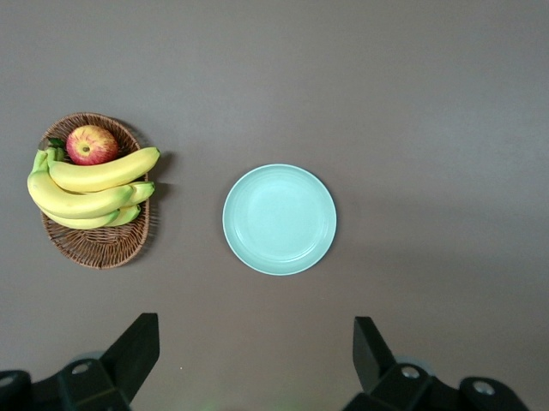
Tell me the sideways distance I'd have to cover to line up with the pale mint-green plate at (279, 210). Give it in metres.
Lining my fingers up with the pale mint-green plate at (279, 210) takes a sideways move of 0.013 metres right.

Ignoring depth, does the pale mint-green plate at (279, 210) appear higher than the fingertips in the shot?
Yes.

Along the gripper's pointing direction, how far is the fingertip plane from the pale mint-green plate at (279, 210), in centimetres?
Depth-wise, along the approach, the pale mint-green plate at (279, 210) lies in front of the fingers by 43.8 centimetres.

